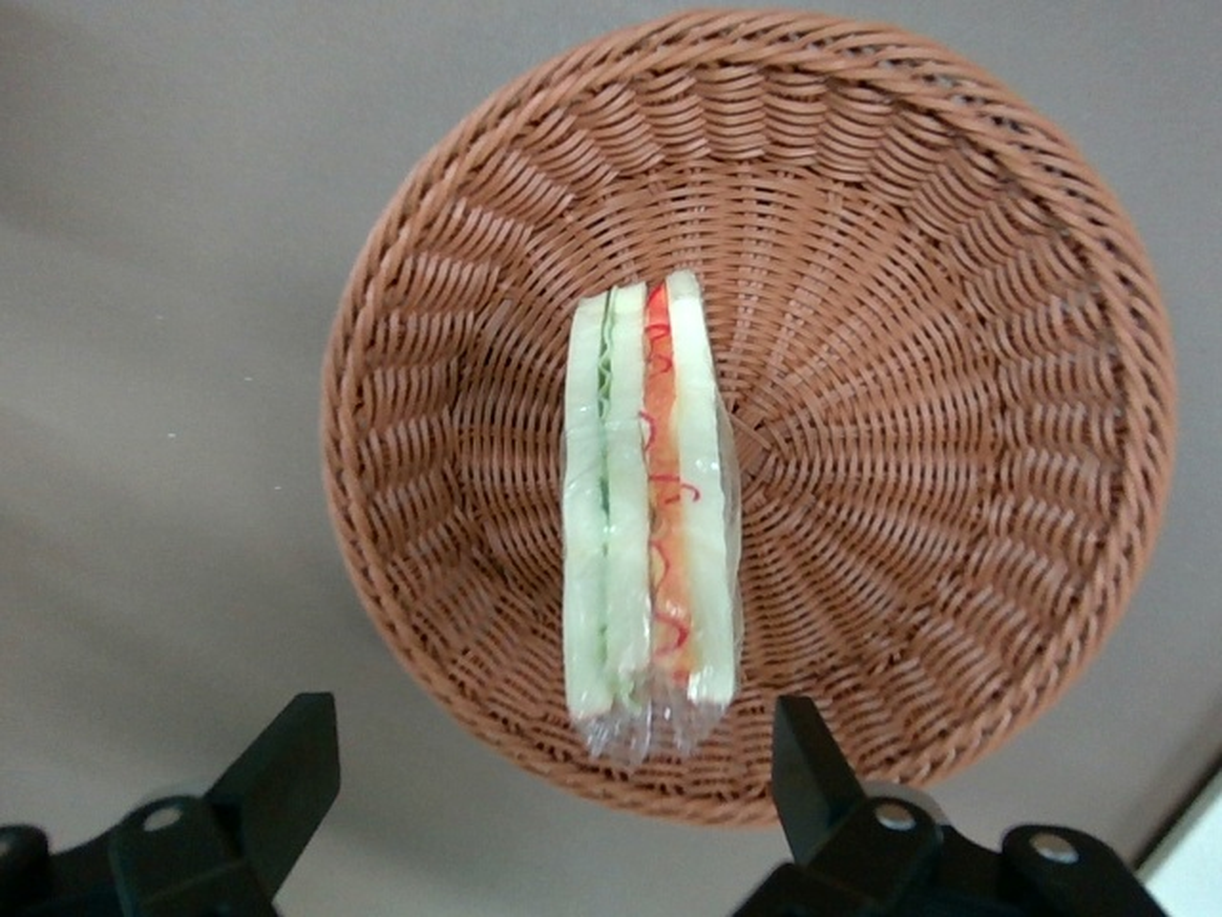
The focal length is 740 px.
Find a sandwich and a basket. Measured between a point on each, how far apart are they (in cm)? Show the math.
Sandwich: at (648, 516), depth ≈ 20.6 cm
Basket: at (919, 419), depth ≈ 28.6 cm
Offset in the image plane ≈ 11.3 cm
Depth offset = 28.6 - 20.6 = 8.0 cm
Distance = sqrt(offset in the image plane^2 + depth offset^2) = sqrt(11.3^2 + 8.0^2) = 13.8 cm
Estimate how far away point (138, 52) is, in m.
0.291
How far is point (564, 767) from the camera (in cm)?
29.9
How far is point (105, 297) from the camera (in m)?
0.319
